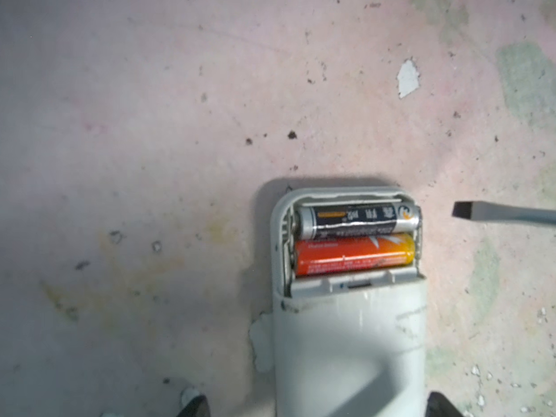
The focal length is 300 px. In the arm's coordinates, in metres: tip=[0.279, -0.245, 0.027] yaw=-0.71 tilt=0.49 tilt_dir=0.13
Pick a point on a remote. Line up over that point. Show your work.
Remote: pixel (348, 359)
Going straight down, the gripper lands at: (312, 407)
Error right in the image ~ 0.012 m
Error up in the image ~ 0.014 m
Image right, in the arm's axes = (cos(yaw), sin(yaw)) = (cos(-0.71), sin(-0.71)) = (0.758, -0.652)
Image up, in the arm's axes = (-sin(yaw), cos(yaw)) = (0.652, 0.758)
Move = error right * image right + error up * image up = 0.012 * (0.758, -0.652) + 0.014 * (0.652, 0.758) = (0.018, 0.003) m
New position = tip + move = (0.279, -0.245) + (0.018, 0.003) = (0.297, -0.242) m
Length of the move = sqrt(0.018**2 + 0.003**2) = 0.018 m
Already lined up (within 0.02 m)? 0.018 < 0.02, so yes
